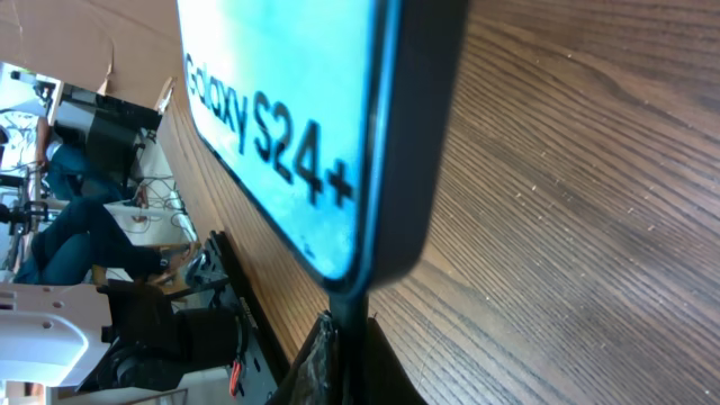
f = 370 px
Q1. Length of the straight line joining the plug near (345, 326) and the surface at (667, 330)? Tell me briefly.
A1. It's about 19.6 centimeters.

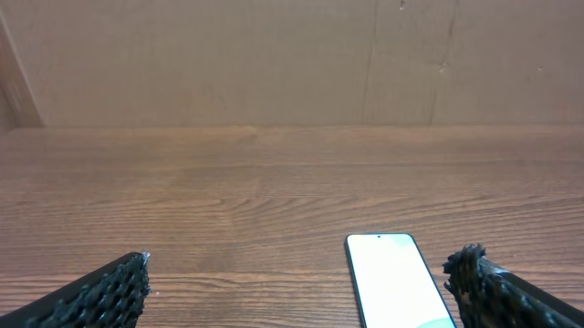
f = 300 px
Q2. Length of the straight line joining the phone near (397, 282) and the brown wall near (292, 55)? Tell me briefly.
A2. It's about 43.7 centimeters.

